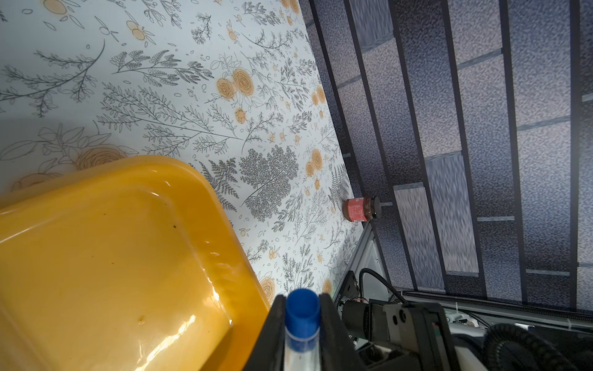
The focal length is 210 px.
pixel [68, 264] depth from viewpoint: 0.158m
pixel [207, 68] z-depth: 0.279m
viewer distance to pixel [230, 49]: 0.316m
measured distance pixel [230, 49] to pixel [207, 68]: 0.062m
range to pixel [310, 118]: 0.478m
